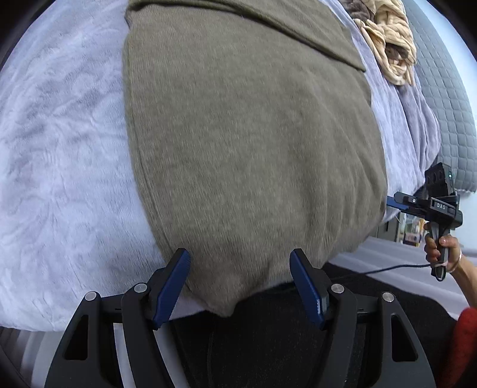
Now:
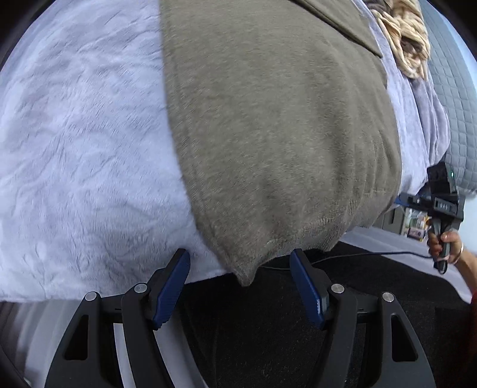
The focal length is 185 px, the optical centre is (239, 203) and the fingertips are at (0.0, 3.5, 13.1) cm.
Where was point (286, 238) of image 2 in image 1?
[256, 284]
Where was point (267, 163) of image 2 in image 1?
[230, 225]
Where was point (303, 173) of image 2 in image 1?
[268, 227]
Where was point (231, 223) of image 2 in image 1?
[201, 279]
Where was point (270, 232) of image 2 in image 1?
[240, 279]
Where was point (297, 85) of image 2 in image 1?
[266, 129]
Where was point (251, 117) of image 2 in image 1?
[214, 179]
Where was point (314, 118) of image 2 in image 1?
[284, 162]
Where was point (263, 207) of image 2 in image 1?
[229, 261]
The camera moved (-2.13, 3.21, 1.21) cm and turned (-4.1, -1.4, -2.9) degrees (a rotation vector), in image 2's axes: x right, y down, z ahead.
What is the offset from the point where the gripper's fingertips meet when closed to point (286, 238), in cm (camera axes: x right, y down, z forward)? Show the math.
Same point in image 1: (256, 284)
Lens distortion: too large to triangulate
Depth by eye ≈ 14.0 cm
Right of the camera ≈ 3.7 cm
Down from the camera ≈ 2.7 cm
Offset = (right, down, depth) - fingertips = (3.7, 2.7, 14.0) - (0.0, 3.5, 13.1) = (3.7, -0.8, 0.9) cm
Would closing now pinch that exact spot? maybe
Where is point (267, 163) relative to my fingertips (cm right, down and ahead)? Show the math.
Same point in image 1: (230, 225)
Lens distortion: small
Corrected for the turn = (230, 225) rotated by (4.1, 1.4, 2.9) degrees = (234, 211)
Disparity in y = 211 - 163 = 48 px
Pixels from centre = 211 - 203 = 8 px
Depth = (focal length * move down - pixels from centre * move ahead) / disparity = (185 * 3.21 - 8 * 1.21) / 48 = (593.85 - 9.68) / 48 = 584.17 / 48 = 12.2 cm
Right of the camera = (x - centre x) * depth / focal length = (267 - 239) * 12.2 / 185 = 1.8 cm
Down from the camera = (y - centre y) * depth / focal length = (163 - 203) * 12.2 / 185 = -2.6 cm
Offset = (right, down, depth) - fingertips = (1.8, -2.6, 12.2) - (0.0, 3.5, 13.1) = (1.8, -6.1, -0.9) cm
Would closing now pinch that exact spot? no
